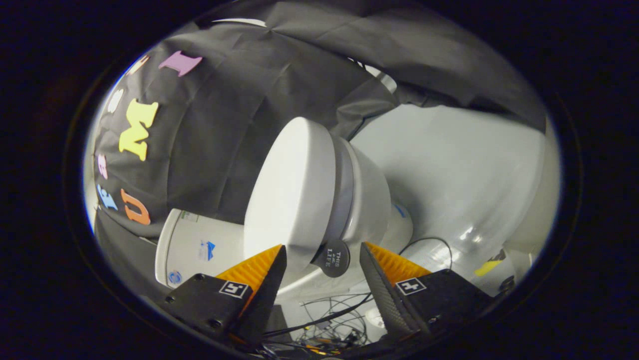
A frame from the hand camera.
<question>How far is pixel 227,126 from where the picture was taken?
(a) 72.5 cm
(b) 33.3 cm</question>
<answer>(a) 72.5 cm</answer>
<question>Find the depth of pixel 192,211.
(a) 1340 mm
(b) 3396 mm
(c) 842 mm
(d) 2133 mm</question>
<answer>(c) 842 mm</answer>
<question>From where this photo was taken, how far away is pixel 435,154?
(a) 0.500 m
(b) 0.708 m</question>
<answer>(a) 0.500 m</answer>
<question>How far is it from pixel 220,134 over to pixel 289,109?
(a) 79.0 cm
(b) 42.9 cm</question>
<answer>(b) 42.9 cm</answer>
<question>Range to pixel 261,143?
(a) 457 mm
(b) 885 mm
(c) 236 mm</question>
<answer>(b) 885 mm</answer>
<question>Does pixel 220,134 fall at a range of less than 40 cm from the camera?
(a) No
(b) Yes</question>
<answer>(a) No</answer>
